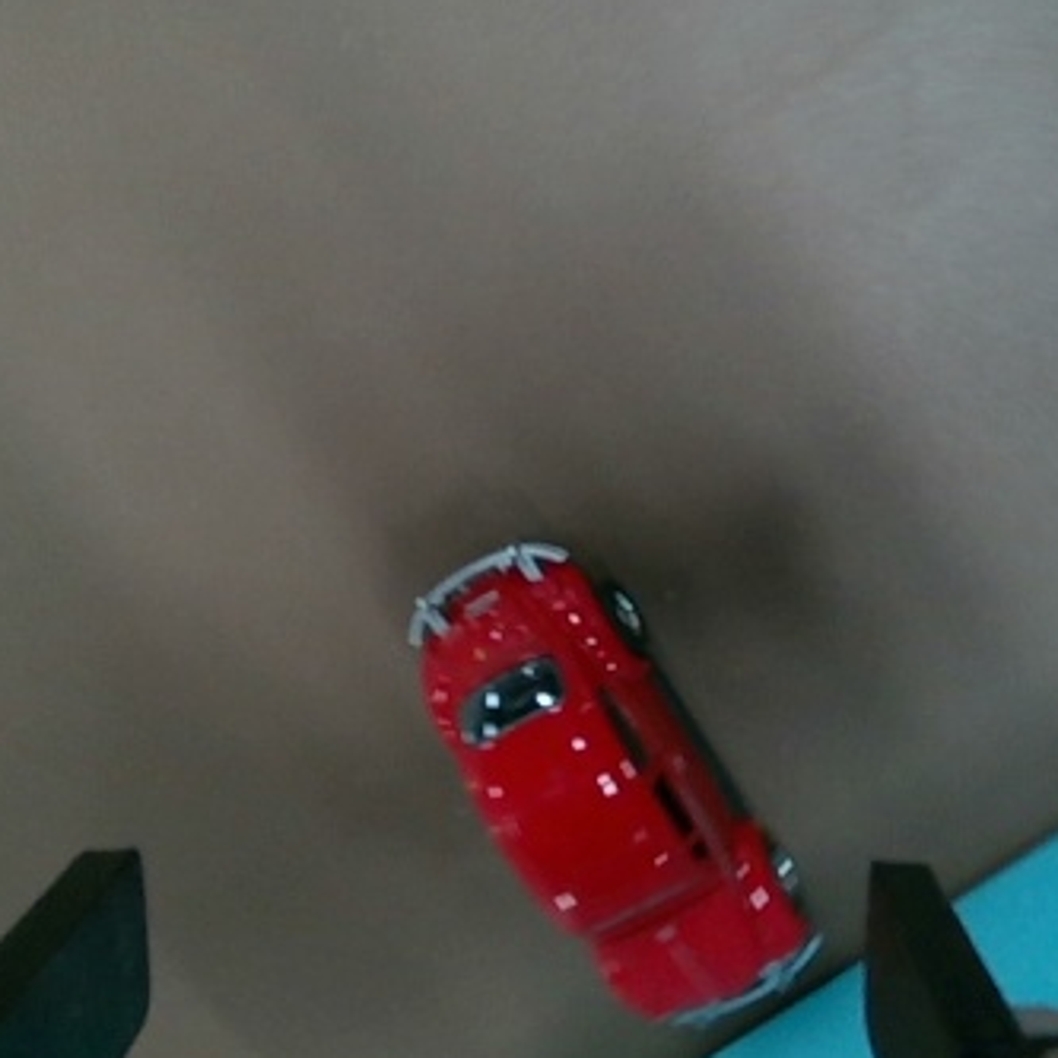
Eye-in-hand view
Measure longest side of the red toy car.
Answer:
10.4 centimeters
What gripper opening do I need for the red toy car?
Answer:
4.8 centimeters
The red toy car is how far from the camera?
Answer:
23.1 centimeters
